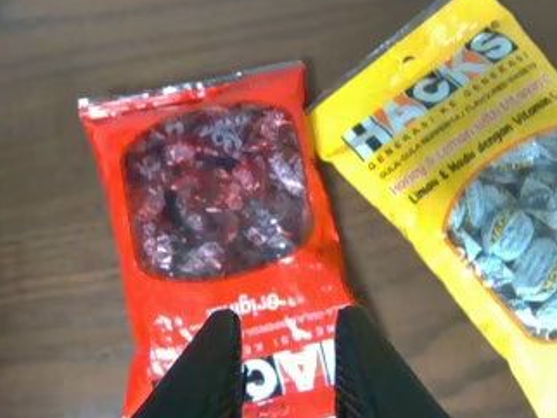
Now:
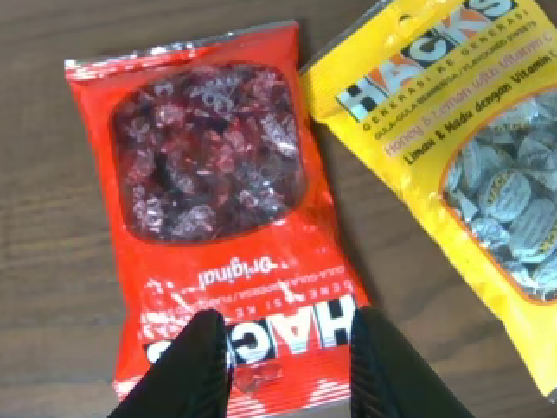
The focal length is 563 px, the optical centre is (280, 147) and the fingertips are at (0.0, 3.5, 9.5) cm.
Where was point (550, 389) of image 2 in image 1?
out of view
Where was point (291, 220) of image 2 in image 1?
[298, 257]
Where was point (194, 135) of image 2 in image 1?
[204, 173]
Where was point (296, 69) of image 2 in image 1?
[303, 109]
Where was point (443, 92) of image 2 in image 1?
[446, 133]
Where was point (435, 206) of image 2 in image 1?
[439, 244]
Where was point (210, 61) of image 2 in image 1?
[219, 101]
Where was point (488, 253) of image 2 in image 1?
[492, 291]
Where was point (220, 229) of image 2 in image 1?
[229, 266]
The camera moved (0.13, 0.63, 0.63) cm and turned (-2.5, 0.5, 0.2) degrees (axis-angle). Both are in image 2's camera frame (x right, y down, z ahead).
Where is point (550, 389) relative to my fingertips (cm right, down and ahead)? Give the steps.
In image 1: out of view, so can't triangulate
Estimated depth ≈ 21.8 cm
Right of the camera ≈ 10.6 cm
Down from the camera ≈ 9.5 cm
Offset = (right, down, depth) − fingertips = (10.6, 9.5, 21.8) − (0.0, 3.5, 9.5) = (10.6, 6.0, 12.3) cm
Between the fingers? no
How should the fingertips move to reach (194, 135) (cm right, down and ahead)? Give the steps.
In image 1: (204, 173)
Lens distortion: small
Corrected for the turn = (204, 173) rotated by (2.5, -0.5, -0.2) degrees = (199, 149)
Parallax in y = 149 − 135 = 14 px
Pixels from centre = 149 − 147 = 2 px
Depth = (focal length × move down − pixels from centre × move ahead) ÷ parallax = (563 × 0.63 − 2 × 0.63) ÷ 14 = (354.69 − 1.26) ÷ 14 = 353.43 ÷ 14 = 25.2 cm
Right of the camera = (x − centre x) × depth ÷ focal length = (194 − 280) × 25.2 ÷ 563 = -3.8 cm
Down from the camera = (y − centre y) × depth ÷ focal length = (135 − 147) × 25.2 ÷ 563 = -0.5 cm
Offset = (right, down, depth) − fingertips = (-3.8, -0.5, 25.2) − (0.0, 3.5, 9.5) = (-3.8, -4.0, 15.7) cm
Between the fingers? no
